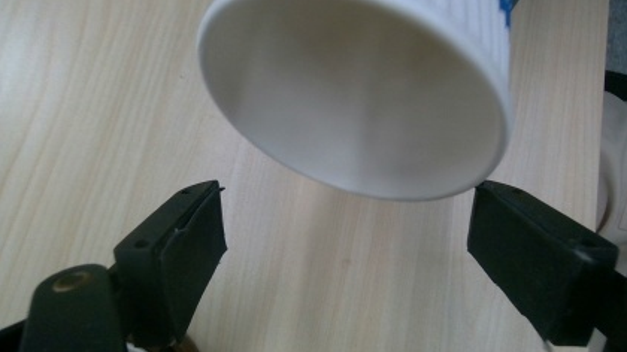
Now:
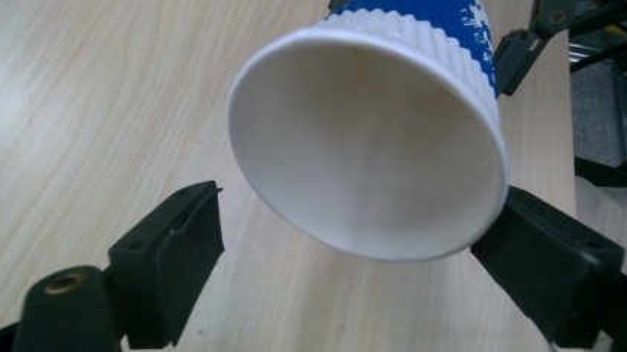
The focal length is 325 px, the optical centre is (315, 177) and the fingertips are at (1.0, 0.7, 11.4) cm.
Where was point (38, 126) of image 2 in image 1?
[3, 70]
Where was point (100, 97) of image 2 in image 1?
[66, 31]
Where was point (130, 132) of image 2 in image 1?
[105, 69]
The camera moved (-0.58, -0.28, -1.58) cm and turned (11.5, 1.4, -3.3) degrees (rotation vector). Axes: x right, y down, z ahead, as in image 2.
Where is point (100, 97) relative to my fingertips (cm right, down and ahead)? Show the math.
In image 1: (66, 31)
Lens distortion: small
With the camera's turn undone = (66, 31) rotated by (-11.5, -1.4, 3.3) degrees = (78, 89)
Shift in x = 78 - 100 = -22 px
Pixels from centre = 78 - 315 = -237 px
Depth = (focal length * move right - pixels from centre * move ahead) / shift = (325 * (-0.58) - (-237) * (-1.58)) / (-22) = (-188.5 - 374.46) / (-22) = -562.96 / (-22) = 25.6 cm
Right of the camera: about -17.1 cm
Down from the camera: about -6.4 cm
From the fingertips = (right, down, depth) - fingertips = (-17.1, -6.4, 25.6) - (1.0, 0.7, 11.4) = (-18.1, -7.1, 14.2) cm
Would closing now pinch that exact spot? no
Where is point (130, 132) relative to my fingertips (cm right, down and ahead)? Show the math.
In image 1: (105, 69)
Lens distortion: small
With the camera's turn undone = (105, 69) rotated by (-11.5, -1.4, 3.3) degrees = (109, 125)
Shift in x = 109 - 130 = -21 px
Pixels from centre = 109 - 315 = -206 px
Depth = (focal length * move right - pixels from centre * move ahead) / shift = (325 * (-0.58) - (-206) * (-1.58)) / (-21) = (-188.5 - 325.48) / (-21) = -513.98 / (-21) = 24.5 cm
Right of the camera: about -14.1 cm
Down from the camera: about -3.5 cm
From the fingertips = (right, down, depth) - fingertips = (-14.1, -3.5, 24.5) - (1.0, 0.7, 11.4) = (-15.1, -4.2, 13.1) cm
Would closing now pinch that exact spot? no
